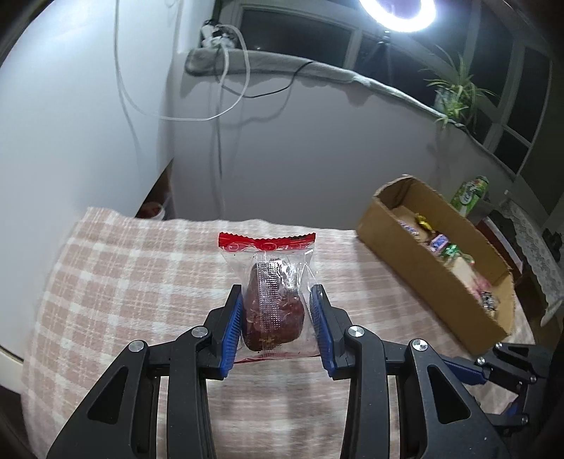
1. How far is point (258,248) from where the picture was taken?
10.7 centimetres
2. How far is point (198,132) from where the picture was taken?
52.4 centimetres
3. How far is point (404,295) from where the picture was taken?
21.3 centimetres
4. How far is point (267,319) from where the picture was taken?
8.7 centimetres
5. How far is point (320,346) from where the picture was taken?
8.3 centimetres
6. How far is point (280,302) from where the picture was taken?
9.0 centimetres
